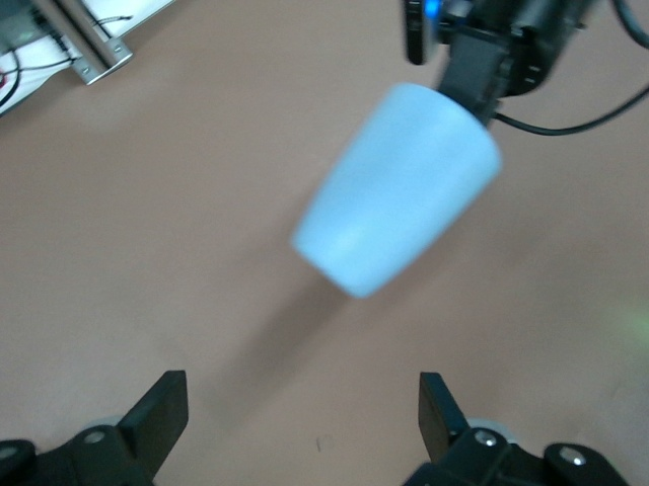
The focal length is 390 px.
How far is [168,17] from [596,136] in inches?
29.61

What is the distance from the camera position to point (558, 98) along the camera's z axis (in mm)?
684

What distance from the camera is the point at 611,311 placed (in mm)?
661

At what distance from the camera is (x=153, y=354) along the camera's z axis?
0.571 meters

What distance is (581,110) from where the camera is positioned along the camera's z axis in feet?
2.252

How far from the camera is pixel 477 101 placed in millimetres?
255

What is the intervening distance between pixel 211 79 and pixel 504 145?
496 mm

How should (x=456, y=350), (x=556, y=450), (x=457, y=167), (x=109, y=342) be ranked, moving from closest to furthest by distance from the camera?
(x=556, y=450), (x=457, y=167), (x=109, y=342), (x=456, y=350)

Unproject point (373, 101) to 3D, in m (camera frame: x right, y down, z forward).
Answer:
(0.076, -0.241, 0.647)

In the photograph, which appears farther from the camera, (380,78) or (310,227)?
(380,78)

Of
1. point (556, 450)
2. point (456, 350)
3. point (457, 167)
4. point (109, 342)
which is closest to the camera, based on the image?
point (556, 450)

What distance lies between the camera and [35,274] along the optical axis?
562mm

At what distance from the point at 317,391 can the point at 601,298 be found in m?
0.502

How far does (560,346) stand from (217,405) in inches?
21.85

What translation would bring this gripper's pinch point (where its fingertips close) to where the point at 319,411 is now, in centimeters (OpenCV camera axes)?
(-0.1, 18.6, 42.7)

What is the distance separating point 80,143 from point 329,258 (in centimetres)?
54.0

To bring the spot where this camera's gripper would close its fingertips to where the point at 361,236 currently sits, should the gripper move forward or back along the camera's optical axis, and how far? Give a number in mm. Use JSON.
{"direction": "forward", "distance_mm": 64}

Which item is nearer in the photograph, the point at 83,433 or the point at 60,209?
the point at 83,433

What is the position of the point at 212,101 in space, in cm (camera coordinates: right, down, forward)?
(-18.1, -22.9, 61.6)

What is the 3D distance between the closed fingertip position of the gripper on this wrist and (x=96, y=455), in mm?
83

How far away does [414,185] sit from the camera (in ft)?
0.735

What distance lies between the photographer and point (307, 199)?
620mm

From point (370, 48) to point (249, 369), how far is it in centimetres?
55.4

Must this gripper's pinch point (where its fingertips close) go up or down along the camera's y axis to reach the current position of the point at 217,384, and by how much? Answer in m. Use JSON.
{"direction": "down", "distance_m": 0.140}

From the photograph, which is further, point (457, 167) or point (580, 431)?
point (580, 431)

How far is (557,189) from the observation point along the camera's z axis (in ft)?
2.199

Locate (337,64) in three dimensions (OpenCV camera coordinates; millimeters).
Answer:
(16, -303, 646)
